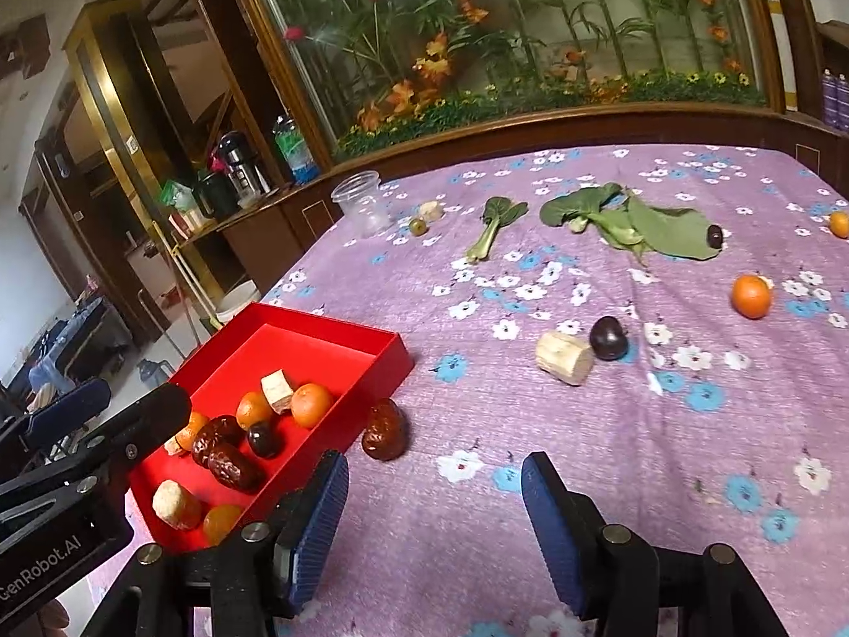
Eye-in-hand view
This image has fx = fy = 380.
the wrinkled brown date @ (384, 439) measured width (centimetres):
2.6
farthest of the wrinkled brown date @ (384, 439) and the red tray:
red tray
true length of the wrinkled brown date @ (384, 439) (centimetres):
3.9
